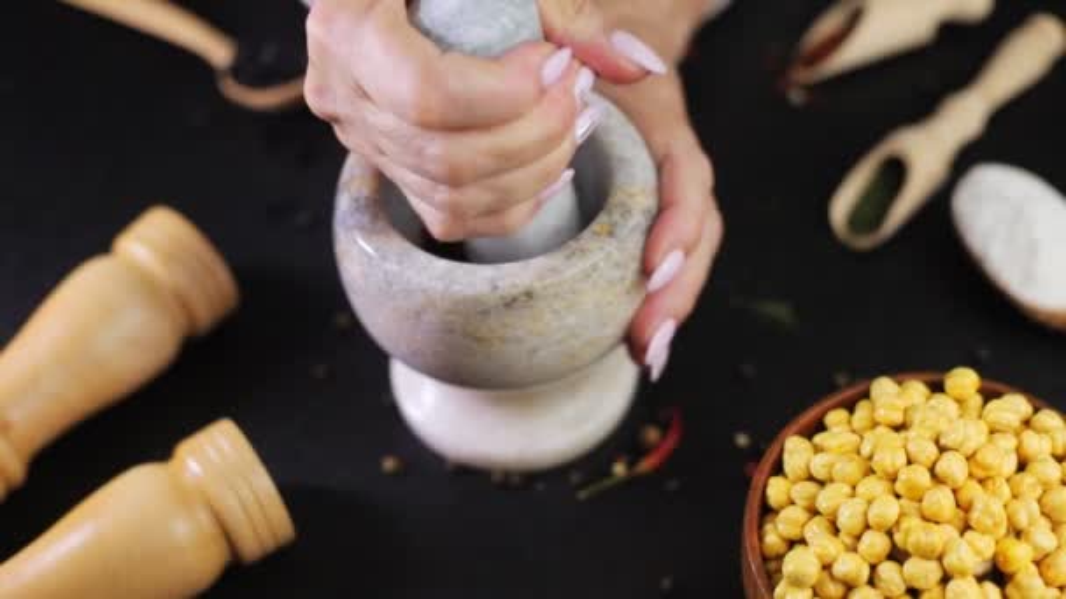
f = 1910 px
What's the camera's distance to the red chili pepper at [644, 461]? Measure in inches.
I'd say 29.6 in.
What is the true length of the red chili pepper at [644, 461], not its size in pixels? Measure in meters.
Maybe 0.050 m.
